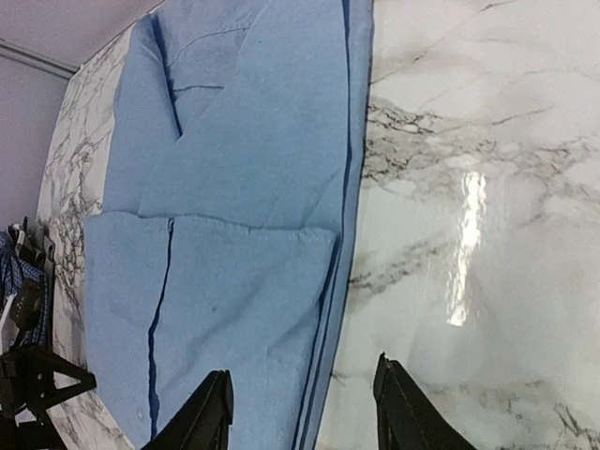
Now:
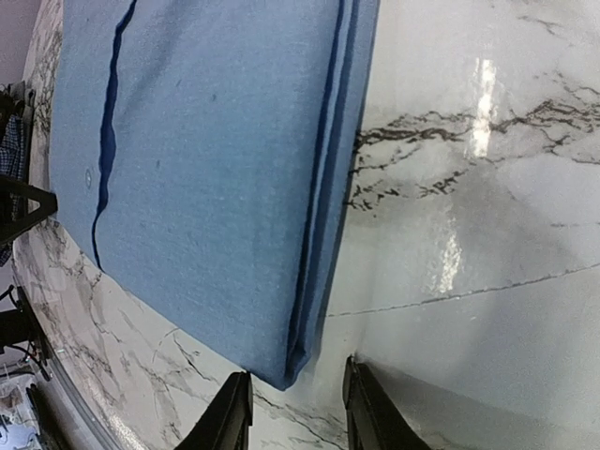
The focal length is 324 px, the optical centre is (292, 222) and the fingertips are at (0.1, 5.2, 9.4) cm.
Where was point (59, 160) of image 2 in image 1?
[98, 363]
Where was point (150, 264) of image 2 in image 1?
out of view
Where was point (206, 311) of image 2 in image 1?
out of view
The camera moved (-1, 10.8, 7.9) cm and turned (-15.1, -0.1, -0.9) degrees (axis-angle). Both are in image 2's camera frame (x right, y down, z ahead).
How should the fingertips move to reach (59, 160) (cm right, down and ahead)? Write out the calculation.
Match in image 1: (98, 363)
Lens distortion: too large to triangulate
Depth ≈ 22.0 cm
Right of the camera ≈ -19.6 cm
Down from the camera ≈ -5.2 cm
Offset = (right, down, depth) - fingertips = (-19.6, -5.2, 22.0) - (0.1, 5.2, 9.4) = (-19.7, -10.4, 12.6) cm
Between the fingers? no
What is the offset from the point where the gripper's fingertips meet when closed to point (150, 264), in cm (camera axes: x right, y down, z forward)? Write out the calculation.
Match in image 1: out of view, so can't triangulate
Depth ≈ 14.4 cm
Right of the camera ≈ -6.8 cm
Down from the camera ≈ 2.0 cm
Offset = (right, down, depth) - fingertips = (-6.8, 2.0, 14.4) - (0.1, 5.2, 9.4) = (-6.9, -3.2, 5.0) cm
Between the fingers? no
